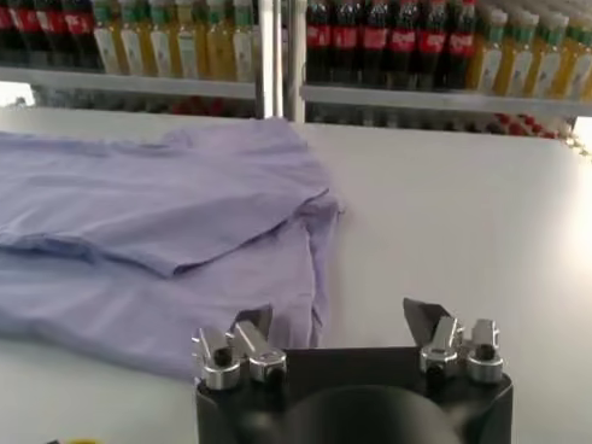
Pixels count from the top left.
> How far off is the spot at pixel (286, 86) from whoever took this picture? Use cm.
99.3 cm.
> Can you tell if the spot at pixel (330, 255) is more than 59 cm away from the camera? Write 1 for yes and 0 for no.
0
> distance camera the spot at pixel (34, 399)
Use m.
0.220 m.
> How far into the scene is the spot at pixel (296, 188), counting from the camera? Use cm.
40.3 cm.
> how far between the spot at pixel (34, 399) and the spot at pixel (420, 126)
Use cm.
118.6 cm.
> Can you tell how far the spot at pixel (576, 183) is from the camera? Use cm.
42.7 cm.
